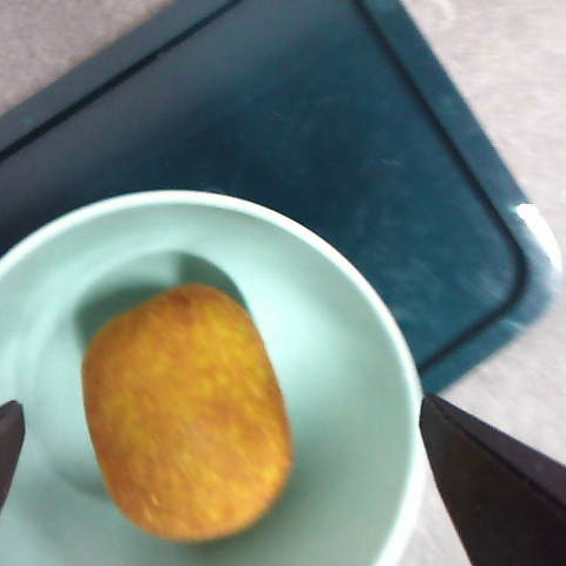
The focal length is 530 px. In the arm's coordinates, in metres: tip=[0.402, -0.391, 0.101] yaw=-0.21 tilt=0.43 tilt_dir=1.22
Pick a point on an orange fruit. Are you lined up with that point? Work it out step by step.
Orange fruit: pixel (188, 423)
Spot straight below the gripper: (223, 398)
Offset right in the picture ≈ -0.010 m
Offset up in the picture ≈ -0.006 m
Picture right, in the arm's axes = (cos(yaw), sin(yaw)) = (cos(-0.21), sin(-0.21)) = (0.978, -0.208)
Picture up, in the arm's axes = (-sin(yaw), cos(yaw)) = (0.208, 0.978)
Move = offset right × picture right + offset up × picture up = -0.010 × (0.978, -0.208) + (-0.006) × (0.208, 0.978) = (-0.011, -0.004) m
Goal = tip + move = (0.402, -0.391) + (-0.011, -0.004) = (0.391, -0.395) m
Length of the move = √((-0.011)² + (-0.004)²) = 0.012 m
Lined up (within 0.02 m)? 0.012 < 0.02, so yes
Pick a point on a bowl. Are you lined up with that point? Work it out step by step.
Bowl: pixel (15, 339)
Spot straight below the gripper: (223, 398)
Offset right in the picture ≈ -0.063 m
Offset up in the picture ≈ 0.015 m
Picture right, in the arm's axes = (cos(yaw), sin(yaw)) = (cos(-0.21), sin(-0.21)) = (0.978, -0.208)
Picture up, in the arm's axes = (-sin(yaw), cos(yaw)) = (0.208, 0.978)
Move = offset right × picture right + offset up × picture up = -0.063 × (0.978, -0.208) + 0.015 × (0.208, 0.978) = (-0.058, 0.028) m
Goal = tip + move = (0.402, -0.391) + (-0.058, 0.028) = (0.344, -0.363) m
Length of the move = √((-0.058)² + 0.028²) = 0.064 m
Lined up (within 0.02 m)? 0.064 ≥ 0.02, so no
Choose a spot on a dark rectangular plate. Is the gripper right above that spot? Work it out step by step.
Dark rectangular plate: pixel (316, 111)
Spot straight below the gripper: (223, 398)
Offset right in the picture ≈ 0.036 m
Offset up in the picture ≈ 0.096 m
Picture right, in the arm's axes = (cos(yaw), sin(yaw)) = (cos(-0.21), sin(-0.21)) = (0.978, -0.208)
Picture up, in the arm's axes = (-sin(yaw), cos(yaw)) = (0.208, 0.978)
Move = offset right × picture right + offset up × picture up = 0.036 × (0.978, -0.208) + 0.096 × (0.208, 0.978) = (0.055, 0.086) m
Goal = tip + move = (0.402, -0.391) + (0.055, 0.086) = (0.457, -0.305) m
Length of the move = √(0.055² + 0.086²) = 0.102 m
Lined up (within 0.02 m)? 0.102 ≥ 0.02, so no
